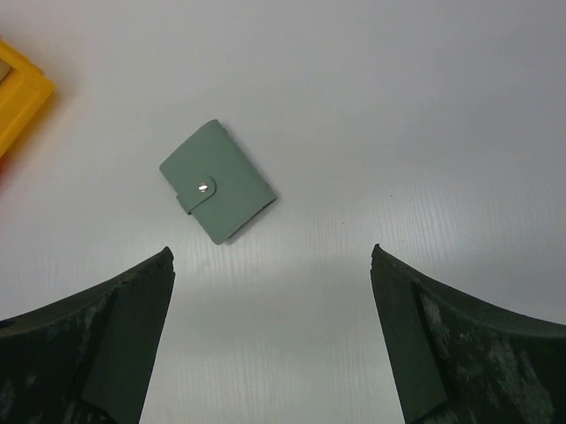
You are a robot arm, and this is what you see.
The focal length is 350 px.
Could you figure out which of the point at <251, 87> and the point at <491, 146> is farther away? the point at <251, 87>
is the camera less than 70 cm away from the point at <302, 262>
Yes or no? yes
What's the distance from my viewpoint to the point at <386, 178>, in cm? around 32.6 cm
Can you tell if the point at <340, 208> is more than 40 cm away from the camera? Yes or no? no
